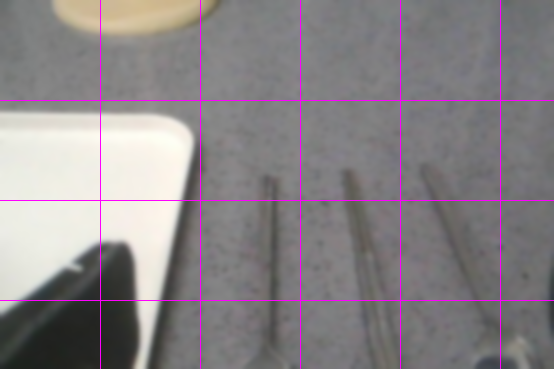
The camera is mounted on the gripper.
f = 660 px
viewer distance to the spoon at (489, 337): 34.4 centimeters
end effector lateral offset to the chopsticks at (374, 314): right: 1.6 centimeters
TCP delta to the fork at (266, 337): left: 3.9 centimeters, down: 15.7 centimeters, forward: 17.6 centimeters
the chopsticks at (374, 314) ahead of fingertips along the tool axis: 19.2 centimeters
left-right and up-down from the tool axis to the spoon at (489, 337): right: 7.4 centimeters, down: 16.2 centimeters
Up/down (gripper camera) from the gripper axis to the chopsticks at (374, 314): down
